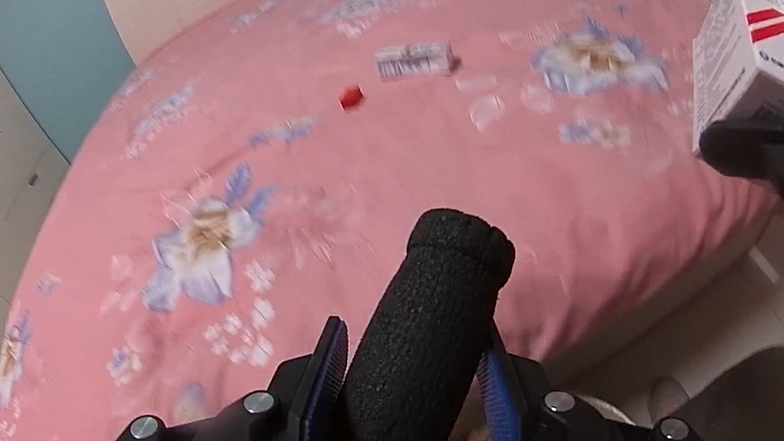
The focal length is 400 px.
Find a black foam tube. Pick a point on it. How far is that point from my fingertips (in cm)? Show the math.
Where the fingertips would meet: at (412, 333), depth ~ 13.1 cm
Black foam tube: at (416, 370), depth ~ 9.1 cm
Forward = object depth - fingertip depth = 9.1 - 13.1 = -4.0 cm
Right of the fingertips ~ 0.1 cm
Down from the fingertips ~ -0.1 cm
Straight-line distance = sqrt(forward**2 + right**2 + down**2) = sqrt((-4.0)**2 + 0.1**2 + (-0.1)**2) = 4.0 cm
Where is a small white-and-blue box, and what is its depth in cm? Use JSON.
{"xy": [414, 60], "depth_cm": 57.4}
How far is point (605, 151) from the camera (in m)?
0.357
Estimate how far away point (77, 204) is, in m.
0.724
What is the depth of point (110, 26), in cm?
150.1
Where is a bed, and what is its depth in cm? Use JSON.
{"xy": [345, 164], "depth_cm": 48.5}
